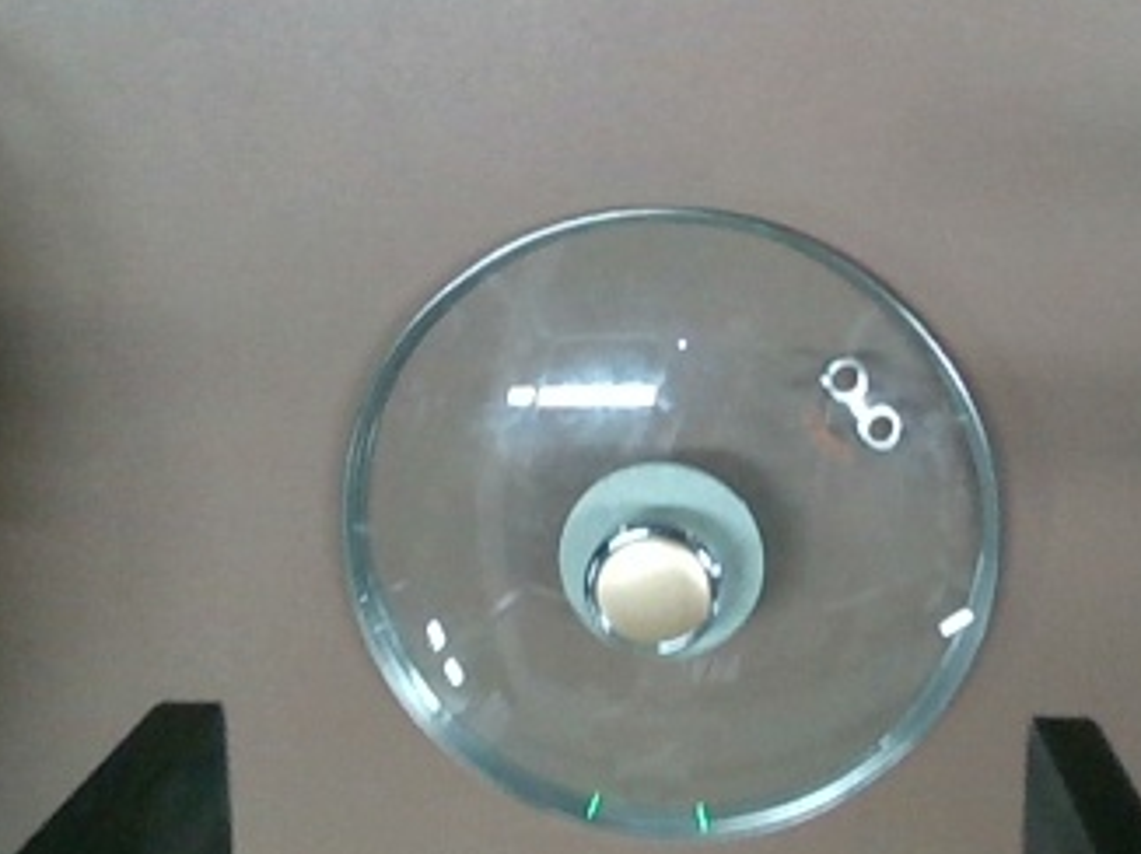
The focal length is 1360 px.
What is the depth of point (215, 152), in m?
0.485
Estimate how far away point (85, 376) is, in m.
0.502
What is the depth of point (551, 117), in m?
0.477
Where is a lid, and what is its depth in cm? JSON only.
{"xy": [677, 498], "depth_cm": 45.6}
